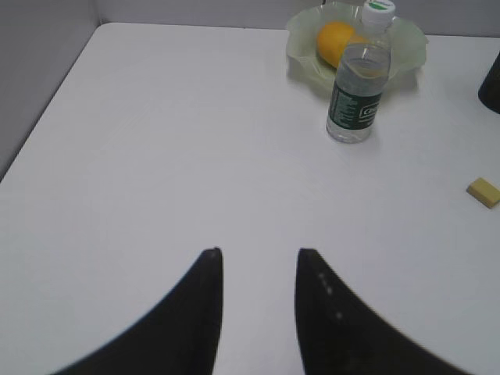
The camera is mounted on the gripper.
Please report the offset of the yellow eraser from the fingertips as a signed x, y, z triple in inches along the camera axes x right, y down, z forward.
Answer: (10.2, -0.6, 12.5)
